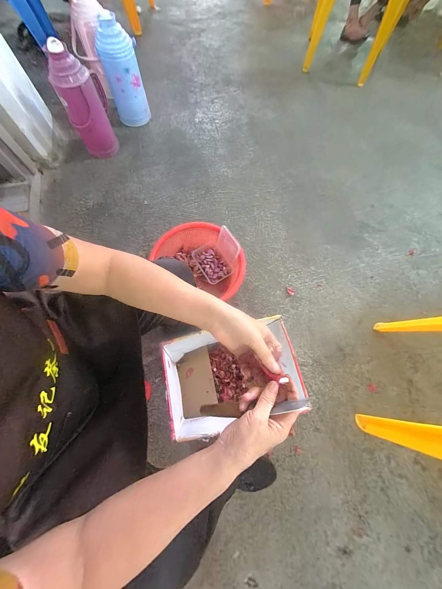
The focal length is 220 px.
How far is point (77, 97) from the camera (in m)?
0.888
